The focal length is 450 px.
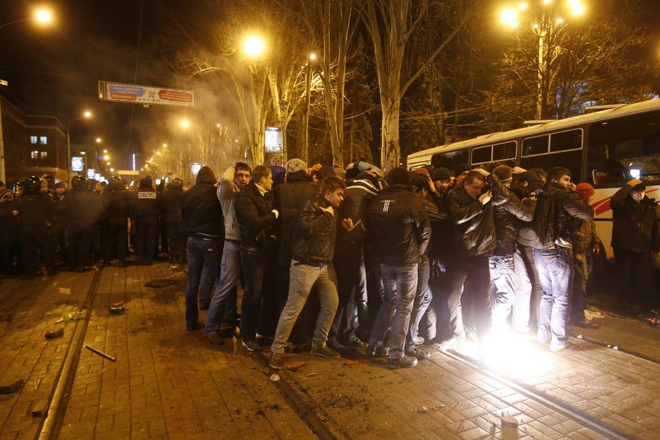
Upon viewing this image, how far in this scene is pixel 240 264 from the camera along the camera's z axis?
5.42 meters

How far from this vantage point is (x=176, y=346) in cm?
537

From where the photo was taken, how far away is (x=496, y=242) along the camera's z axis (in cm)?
508

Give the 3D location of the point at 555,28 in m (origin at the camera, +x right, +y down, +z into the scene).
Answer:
(7.37, -6.29, 14.67)

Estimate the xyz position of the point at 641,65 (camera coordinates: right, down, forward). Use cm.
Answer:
(1075, -532, 1551)

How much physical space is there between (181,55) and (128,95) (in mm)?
3449

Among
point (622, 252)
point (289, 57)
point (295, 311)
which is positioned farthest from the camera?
point (289, 57)

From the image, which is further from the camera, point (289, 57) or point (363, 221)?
point (289, 57)

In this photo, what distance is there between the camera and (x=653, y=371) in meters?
4.67

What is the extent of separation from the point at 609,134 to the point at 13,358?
10177 millimetres

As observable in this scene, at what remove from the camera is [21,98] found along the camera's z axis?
185 feet

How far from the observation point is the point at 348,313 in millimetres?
5334

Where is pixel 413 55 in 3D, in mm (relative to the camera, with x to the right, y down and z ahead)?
(3061, -6054, 16353)

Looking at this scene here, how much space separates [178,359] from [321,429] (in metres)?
2.16

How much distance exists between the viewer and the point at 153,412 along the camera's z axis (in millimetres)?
3807

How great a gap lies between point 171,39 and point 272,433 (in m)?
21.9

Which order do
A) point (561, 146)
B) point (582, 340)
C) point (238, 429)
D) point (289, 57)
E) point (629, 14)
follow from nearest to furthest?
point (238, 429), point (582, 340), point (561, 146), point (629, 14), point (289, 57)

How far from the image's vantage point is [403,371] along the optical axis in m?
4.73

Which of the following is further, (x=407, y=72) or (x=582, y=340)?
(x=407, y=72)

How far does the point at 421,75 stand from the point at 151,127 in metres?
34.6

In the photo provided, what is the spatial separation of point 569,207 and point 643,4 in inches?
567

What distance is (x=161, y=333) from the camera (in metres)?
5.86

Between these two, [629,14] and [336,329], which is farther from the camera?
[629,14]
